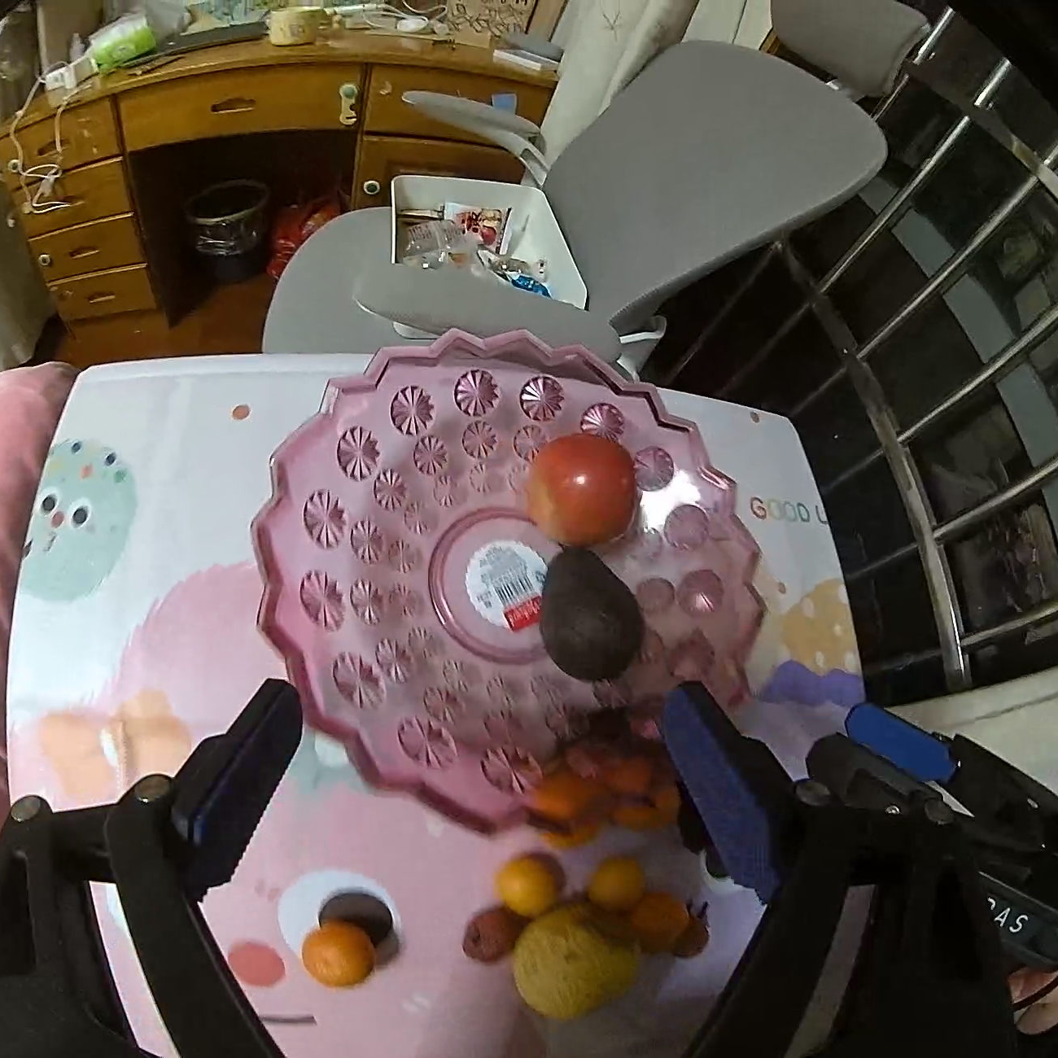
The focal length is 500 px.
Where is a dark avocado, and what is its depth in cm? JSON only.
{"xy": [591, 615], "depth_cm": 25.6}
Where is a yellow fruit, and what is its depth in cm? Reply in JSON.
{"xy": [574, 961], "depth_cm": 17.5}
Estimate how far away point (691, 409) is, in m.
0.406
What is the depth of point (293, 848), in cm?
22.7
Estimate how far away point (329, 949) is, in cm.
18.5
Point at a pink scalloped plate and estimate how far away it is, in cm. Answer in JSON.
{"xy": [359, 522], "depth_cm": 27.0}
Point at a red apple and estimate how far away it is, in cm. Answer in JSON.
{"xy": [583, 487], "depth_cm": 25.8}
